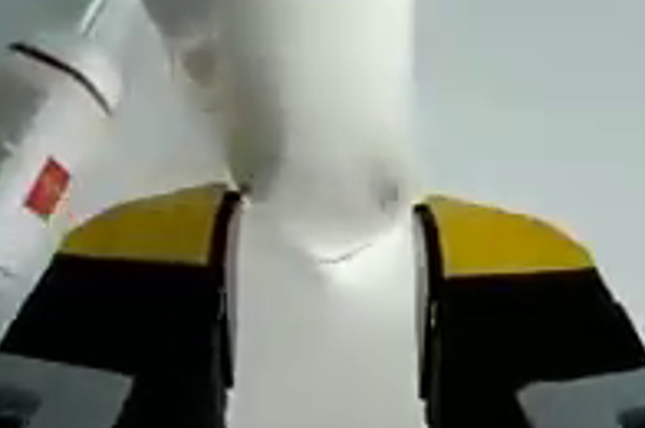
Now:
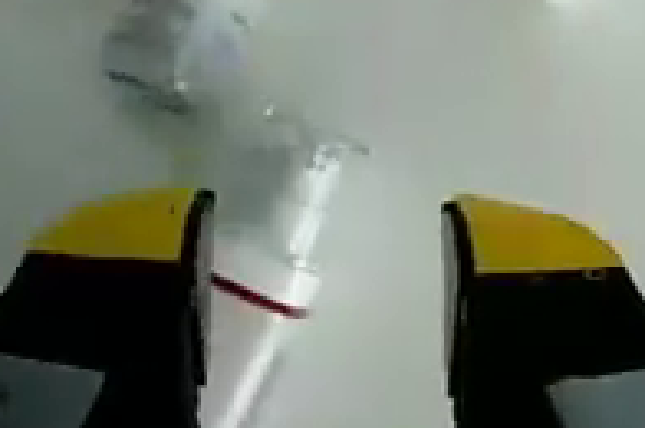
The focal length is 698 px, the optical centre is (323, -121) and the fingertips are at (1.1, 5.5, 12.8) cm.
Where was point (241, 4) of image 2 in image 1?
[1, 254]
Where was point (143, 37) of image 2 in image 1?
out of view
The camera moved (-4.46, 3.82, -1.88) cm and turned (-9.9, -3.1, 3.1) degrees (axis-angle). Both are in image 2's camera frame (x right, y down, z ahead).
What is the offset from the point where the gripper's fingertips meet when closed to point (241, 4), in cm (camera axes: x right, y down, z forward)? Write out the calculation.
Same point in image 1: (1, 254)
Lens distortion: too large to triangulate
Estimated depth ≈ 17.3 cm
Right of the camera = (x − centre x) × depth ÷ focal length = (241 − 323) × 17.3 ÷ 698 = -2.0 cm
Down from the camera = (y − centre y) × depth ÷ focal length = (4 − (-121)) × 17.3 ÷ 698 = 3.1 cm
From the fingertips = (right, down, depth) − fingertips = (-2.0, 3.1, 17.3) − (1.1, 5.5, 12.8) = (-3.1, -2.4, 4.5) cm
Between the fingers? no
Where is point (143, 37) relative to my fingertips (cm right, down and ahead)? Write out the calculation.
Same point in image 1: out of view, so can't triangulate
Estimated depth ≈ 16.2 cm
Right of the camera ≈ -4.4 cm
Down from the camera ≈ 3.8 cm
From the fingertips = (right, down, depth) − fingertips = (-4.4, 3.8, 16.2) − (1.1, 5.5, 12.8) = (-5.5, -1.7, 3.4) cm
Between the fingers? no
